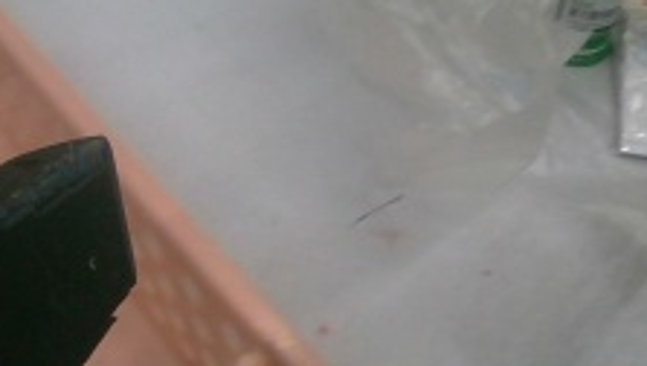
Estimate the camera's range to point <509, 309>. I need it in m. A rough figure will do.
0.20 metres.
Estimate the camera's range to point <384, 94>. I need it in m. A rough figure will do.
0.27 metres.
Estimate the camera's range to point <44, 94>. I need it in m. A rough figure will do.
0.16 metres.
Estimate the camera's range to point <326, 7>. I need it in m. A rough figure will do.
0.31 metres.
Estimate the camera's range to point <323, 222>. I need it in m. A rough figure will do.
0.23 metres.
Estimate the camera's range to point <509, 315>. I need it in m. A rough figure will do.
0.20 metres.
